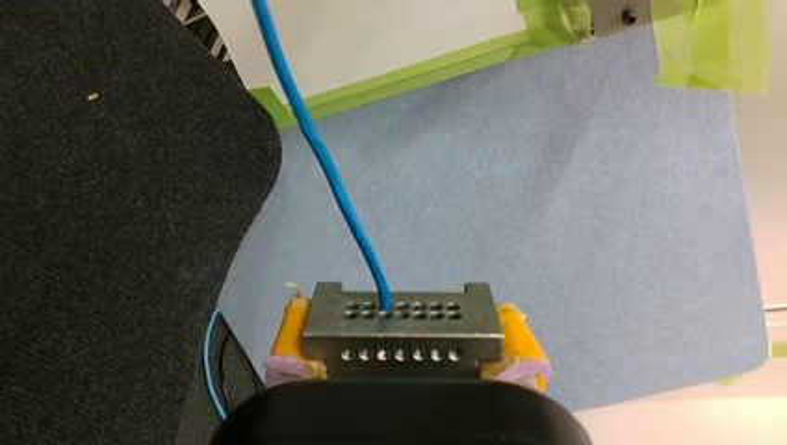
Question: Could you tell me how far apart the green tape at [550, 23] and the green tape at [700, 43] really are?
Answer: Somewhere around 4.4 inches.

